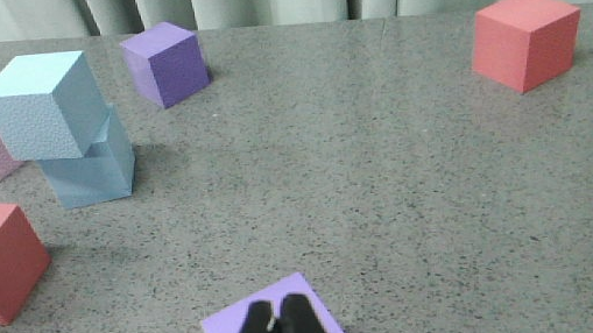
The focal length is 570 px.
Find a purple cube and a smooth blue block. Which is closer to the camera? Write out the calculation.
Purple cube: pixel (164, 58), depth ≈ 57.5 cm
Smooth blue block: pixel (46, 107), depth ≈ 41.5 cm
Comparison: 41.5 < 57.5
Closer to the camera: smooth blue block
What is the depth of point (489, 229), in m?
0.401
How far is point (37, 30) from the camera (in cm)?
79.5
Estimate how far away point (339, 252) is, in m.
0.408
